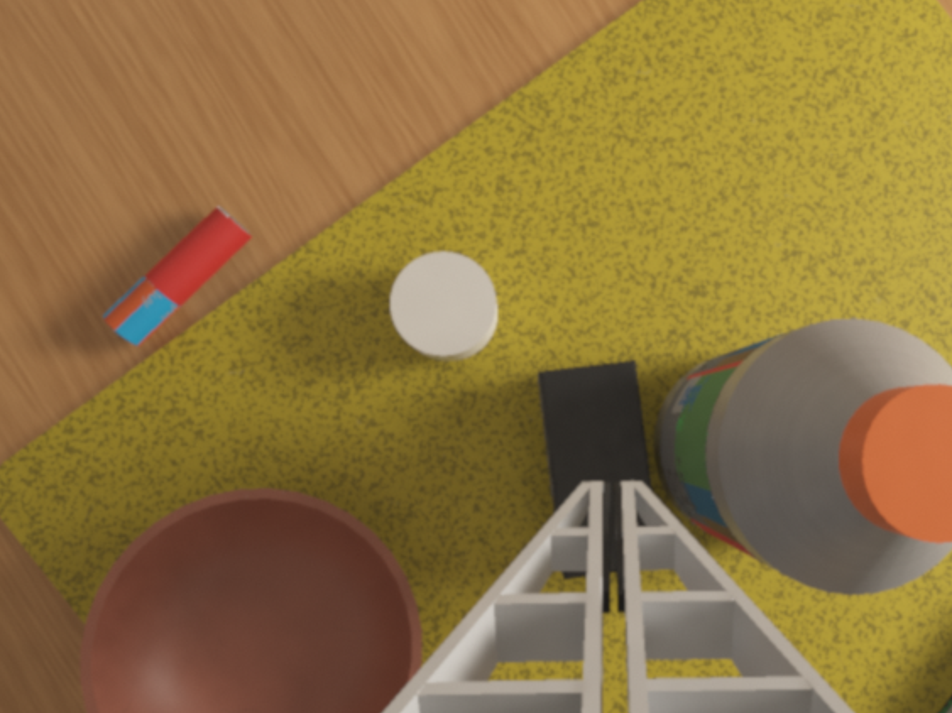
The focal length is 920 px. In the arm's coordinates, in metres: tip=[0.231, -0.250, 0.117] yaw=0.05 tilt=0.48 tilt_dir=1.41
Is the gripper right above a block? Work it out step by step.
Block: at (594, 435)
Going straight down, the gripper lands at: (574, 465)
Offset right in the image ≈ 0.006 m
Offset up in the image ≈ 0.010 m
Image right, in the arm's axes = (cos(yaw), sin(yaw)) = (cos(0.05), sin(0.05)) = (0.999, 0.050)
Image up, in the arm's axes = (-sin(yaw), cos(yaw)) = (-0.050, 0.999)
Move = offset right × image right + offset up × image up = 0.006 × (0.999, 0.050) + 0.010 × (-0.050, 0.999) = (0.005, 0.010) m
Goal = tip + move = (0.231, -0.250) + (0.005, 0.010) = (0.236, -0.240) m
Distance to move = √(0.005² + 0.010²) = 0.011 m
Lined up (within 0.02 m)? 0.011 < 0.02, so yes
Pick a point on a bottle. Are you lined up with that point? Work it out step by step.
Bottle: at (834, 455)
Going straight down, the gripper lands at: (574, 465)
Offset right in the image ≈ 0.047 m
Offset up in the image ≈ 0.006 m
Image right, in the arm's axes = (cos(yaw), sin(yaw)) = (cos(0.05), sin(0.05)) = (0.999, 0.050)
Image up, in the arm's axes = (-sin(yaw), cos(yaw)) = (-0.050, 0.999)
Move = offset right × image right + offset up × image up = 0.047 × (0.999, 0.050) + 0.006 × (-0.050, 0.999) = (0.047, 0.008) m
Goal = tip + move = (0.231, -0.250) + (0.047, 0.008) = (0.278, -0.242) m
Distance to move = √(0.047² + 0.008²) = 0.048 m
Lined up (within 0.02 m)? 0.048 ≥ 0.02, so no
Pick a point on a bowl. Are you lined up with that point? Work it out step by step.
Bowl: at (247, 634)
Going straight down, the gripper lands at: (574, 465)
Offset right in the image ≈ -0.103 m
Offset up in the image ≈ -0.052 m
Image right, in the arm's axes = (cos(yaw), sin(yaw)) = (cos(0.05), sin(0.05)) = (0.999, 0.050)
Image up, in the arm's axes = (-sin(yaw), cos(yaw)) = (-0.050, 0.999)
Move = offset right × image right + offset up × image up = -0.103 × (0.999, 0.050) + (-0.052) × (-0.050, 0.999) = (-0.100, -0.057) m
Goal = tip + move = (0.231, -0.250) + (-0.100, -0.057) = (0.131, -0.307) m
Distance to move = √((-0.100)² + (-0.057)²) = 0.115 m
Lined up (within 0.02 m)? 0.115 ≥ 0.02, so no
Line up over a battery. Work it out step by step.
Battery: at (176, 277)
Going straight down, the gripper lands at: (574, 465)
Offset right in the image ≈ -0.124 m
Offset up in the image ≈ 0.061 m
Image right, in the arm's axes = (cos(yaw), sin(yaw)) = (cos(0.05), sin(0.05)) = (0.999, 0.050)
Image up, in the arm's axes = (-sin(yaw), cos(yaw)) = (-0.050, 0.999)
Move = offset right × image right + offset up × image up = -0.124 × (0.999, 0.050) + 0.061 × (-0.050, 0.999) = (-0.127, 0.055) m
Goal = tip + move = (0.231, -0.250) + (-0.127, 0.055) = (0.104, -0.195) m
Distance to move = √((-0.127)² + 0.055²) = 0.138 m
Lined up already (within 0.02 m)? 0.138 ≥ 0.02, so no
